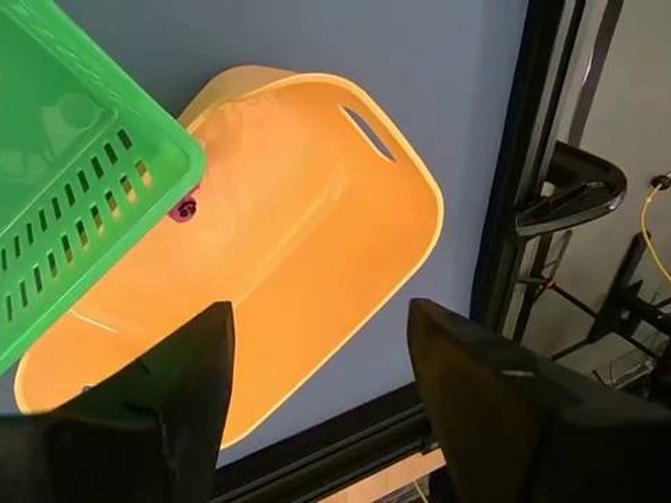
### Robot, is the green tray at (16, 162) under 21 centimetres from your finger tips? Answer yes or no.
yes

### Ignoring left-right and up-down, how far ahead of the fingers along the approach axis is the orange tray at (308, 238)?
11.5 centimetres

